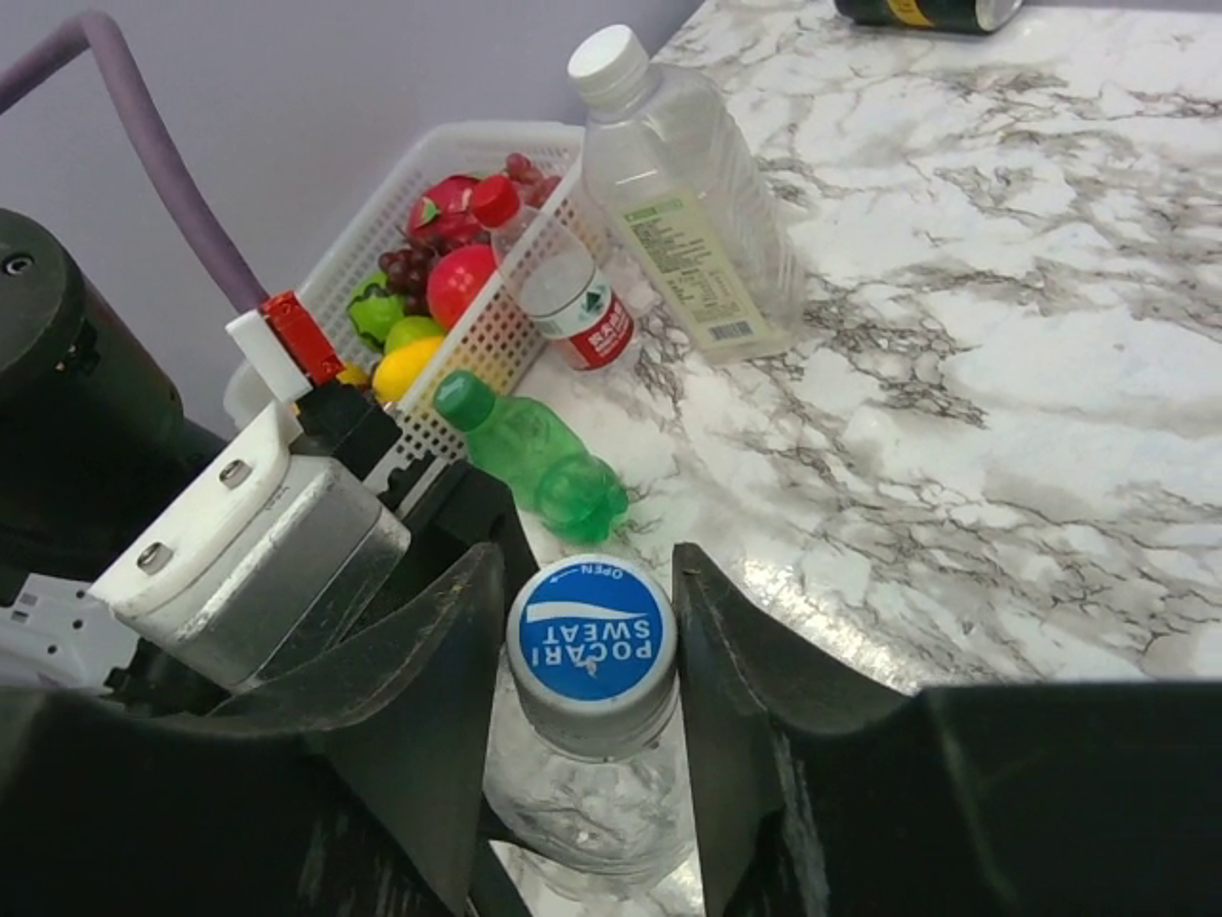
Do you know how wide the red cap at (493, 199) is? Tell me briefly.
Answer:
Just about 31 mm.
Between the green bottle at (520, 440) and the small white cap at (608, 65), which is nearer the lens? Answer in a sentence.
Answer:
The small white cap is closer.
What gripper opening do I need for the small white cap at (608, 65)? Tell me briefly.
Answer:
Something like 39 mm.
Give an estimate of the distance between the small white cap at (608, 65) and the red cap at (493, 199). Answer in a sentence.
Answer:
My estimate is 126 mm.
